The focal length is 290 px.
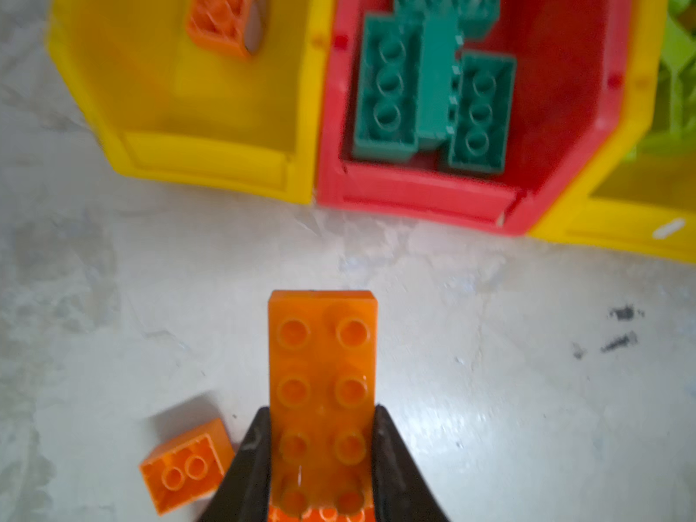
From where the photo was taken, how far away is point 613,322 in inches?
8.40

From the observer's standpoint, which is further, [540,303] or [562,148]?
[540,303]

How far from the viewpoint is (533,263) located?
20.9 cm

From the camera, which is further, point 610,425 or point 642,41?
point 610,425

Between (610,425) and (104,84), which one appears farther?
(610,425)

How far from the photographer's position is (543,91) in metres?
0.159

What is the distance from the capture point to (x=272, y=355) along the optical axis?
3.28 inches

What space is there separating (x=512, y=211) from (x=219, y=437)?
0.214 metres

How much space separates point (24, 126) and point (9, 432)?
204mm

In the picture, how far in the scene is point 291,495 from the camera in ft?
0.272

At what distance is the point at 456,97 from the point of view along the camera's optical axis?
6.72 inches

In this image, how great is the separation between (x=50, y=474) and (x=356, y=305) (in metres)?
0.267

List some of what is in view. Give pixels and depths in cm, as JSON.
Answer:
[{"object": "held orange brick", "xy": [323, 357], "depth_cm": 8.4}]

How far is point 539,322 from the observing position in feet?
0.689

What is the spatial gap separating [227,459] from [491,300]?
197mm

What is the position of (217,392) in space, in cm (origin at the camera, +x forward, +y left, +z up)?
(19.5, 9.0, -8.4)

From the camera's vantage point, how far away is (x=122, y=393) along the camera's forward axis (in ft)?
0.625

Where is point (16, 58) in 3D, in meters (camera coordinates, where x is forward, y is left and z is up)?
(0.181, 0.238, 0.136)
